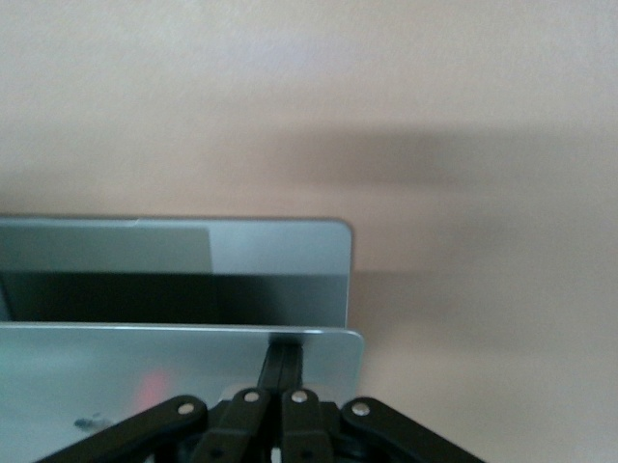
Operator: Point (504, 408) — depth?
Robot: Roughly 28.0 cm.
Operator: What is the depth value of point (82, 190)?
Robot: 21.9 cm from the camera.
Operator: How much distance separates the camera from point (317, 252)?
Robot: Its depth is about 22.5 cm.
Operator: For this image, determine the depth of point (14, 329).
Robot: About 15.5 cm from the camera.
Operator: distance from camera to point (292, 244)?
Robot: That's 22.3 cm.
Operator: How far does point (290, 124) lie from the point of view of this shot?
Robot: Approximately 20.6 cm.
